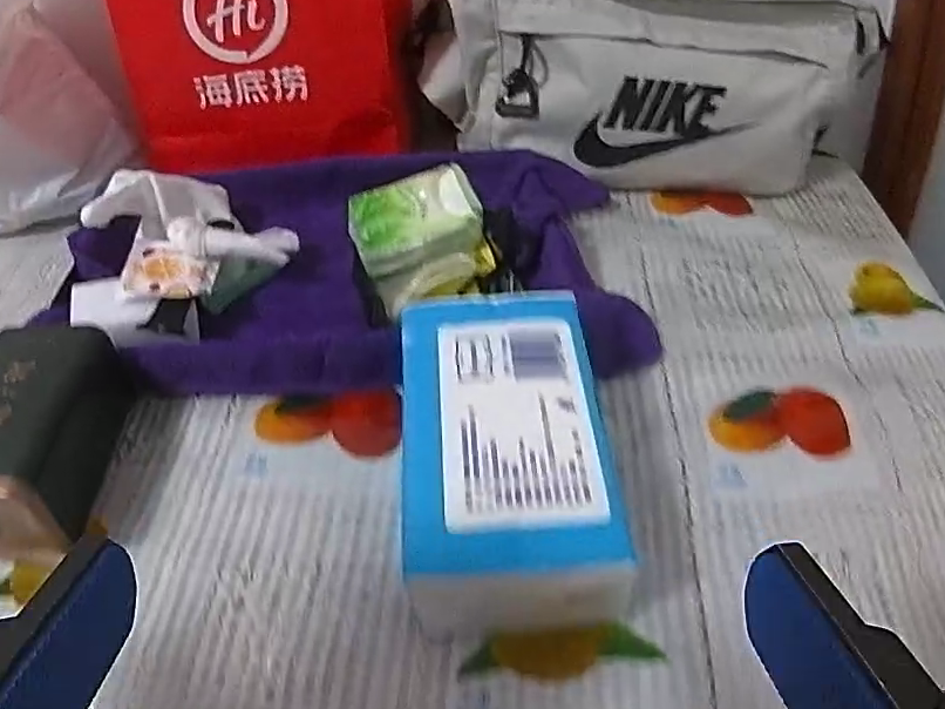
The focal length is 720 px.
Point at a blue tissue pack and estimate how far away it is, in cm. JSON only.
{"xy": [515, 521], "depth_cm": 26.8}
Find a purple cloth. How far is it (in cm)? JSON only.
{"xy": [260, 362], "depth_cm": 38.8}
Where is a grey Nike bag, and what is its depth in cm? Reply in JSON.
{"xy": [638, 71], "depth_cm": 49.2}
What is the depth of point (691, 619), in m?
0.287
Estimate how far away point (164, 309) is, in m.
0.413
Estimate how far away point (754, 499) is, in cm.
33.0
